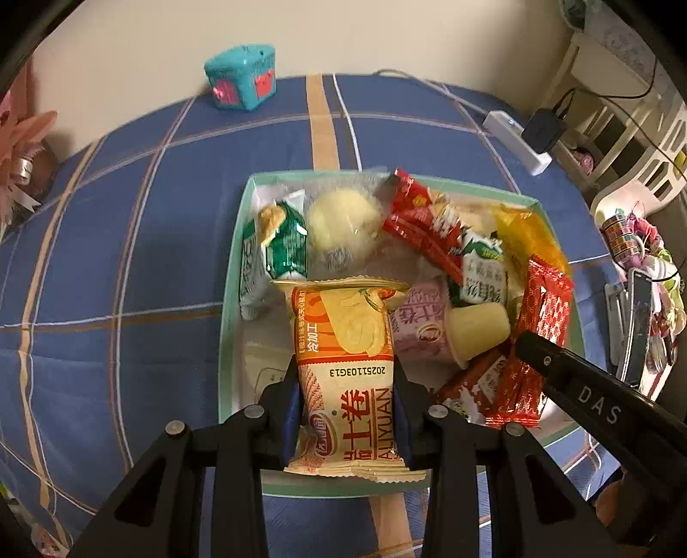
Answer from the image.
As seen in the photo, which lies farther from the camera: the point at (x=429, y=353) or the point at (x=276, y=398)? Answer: point at (x=429, y=353)
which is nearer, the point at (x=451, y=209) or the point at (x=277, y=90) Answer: point at (x=451, y=209)
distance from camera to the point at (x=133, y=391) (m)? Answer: 0.157
